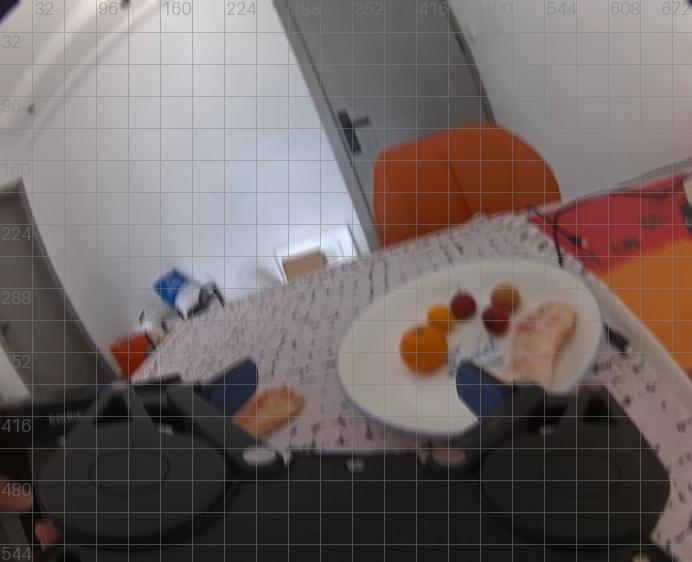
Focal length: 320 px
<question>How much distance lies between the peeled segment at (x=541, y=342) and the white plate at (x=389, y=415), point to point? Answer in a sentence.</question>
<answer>The actual distance between the peeled segment at (x=541, y=342) and the white plate at (x=389, y=415) is close to 115 mm.</answer>
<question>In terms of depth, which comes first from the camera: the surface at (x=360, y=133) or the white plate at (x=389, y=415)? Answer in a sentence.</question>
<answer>Comparing the surface at (x=360, y=133) and the white plate at (x=389, y=415), the smaller distance from the camera belongs to the white plate at (x=389, y=415).</answer>
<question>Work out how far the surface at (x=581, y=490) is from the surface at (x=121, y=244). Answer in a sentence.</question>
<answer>The estimated distance from the surface at (x=121, y=244) to the surface at (x=581, y=490) is 2523 mm.</answer>
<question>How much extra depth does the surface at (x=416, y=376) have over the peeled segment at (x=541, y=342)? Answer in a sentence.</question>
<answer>The additional distance from the camera to the surface at (x=416, y=376), beyond the peeled segment at (x=541, y=342), is 48 mm.</answer>
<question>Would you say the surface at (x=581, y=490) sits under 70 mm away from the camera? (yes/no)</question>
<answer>yes</answer>
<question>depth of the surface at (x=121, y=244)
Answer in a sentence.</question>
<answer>In camera coordinates, the surface at (x=121, y=244) has a depth of 1851 mm.</answer>
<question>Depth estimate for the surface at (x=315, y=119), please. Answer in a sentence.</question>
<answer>The surface at (x=315, y=119) lies at roughly 1521 mm from the camera.</answer>
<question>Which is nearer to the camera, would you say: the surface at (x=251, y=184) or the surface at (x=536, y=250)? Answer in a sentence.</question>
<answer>Between the surface at (x=536, y=250) and the surface at (x=251, y=184), the nearer to the camera turns out to be the surface at (x=536, y=250).</answer>
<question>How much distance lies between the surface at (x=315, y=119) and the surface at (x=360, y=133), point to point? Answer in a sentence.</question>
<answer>Taking depth into account, the surface at (x=315, y=119) and the surface at (x=360, y=133) are 248 mm apart.</answer>
